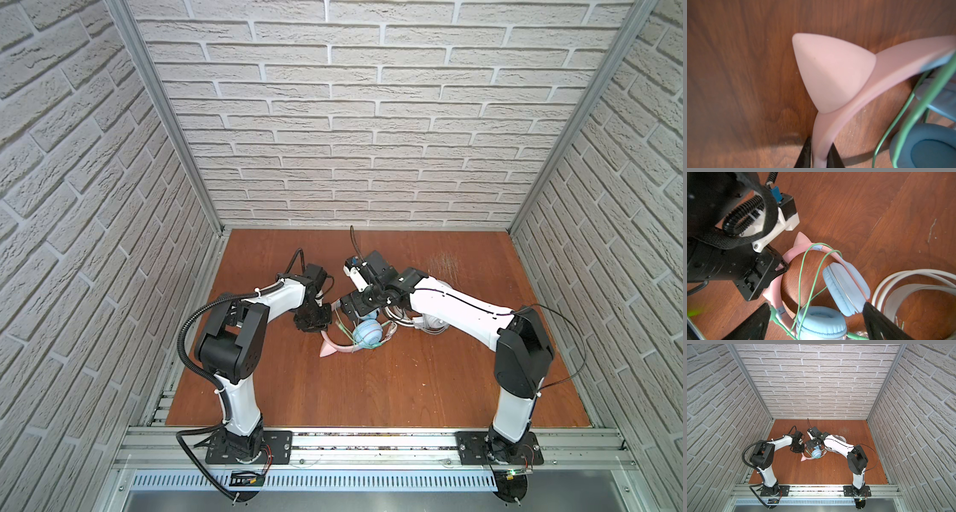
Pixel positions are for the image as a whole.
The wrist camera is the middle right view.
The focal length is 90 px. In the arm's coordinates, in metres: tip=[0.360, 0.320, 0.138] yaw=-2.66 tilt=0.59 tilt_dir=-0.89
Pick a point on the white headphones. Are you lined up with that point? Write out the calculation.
White headphones: at (905, 288)
Spot straight below the gripper: (822, 283)
Error right in the image ≈ 0.157 m
Error up in the image ≈ -0.001 m
Image right, in the arm's axes = (cos(yaw), sin(yaw)) = (cos(-2.66), sin(-2.66)) = (-0.886, -0.463)
Image up, in the arm's axes = (-sin(yaw), cos(yaw)) = (0.463, -0.886)
Move = error right × image right + error up × image up = 0.157 × (-0.886, -0.463) + (-0.001) × (0.463, -0.886) = (-0.140, -0.072) m
Target = tip + move = (0.360, 0.320) + (-0.140, -0.072) = (0.220, 0.248) m
Length of the move = √((-0.140)² + (-0.072)²) = 0.157 m
Lined up (within 0.02 m)? 0.157 ≥ 0.02, so no
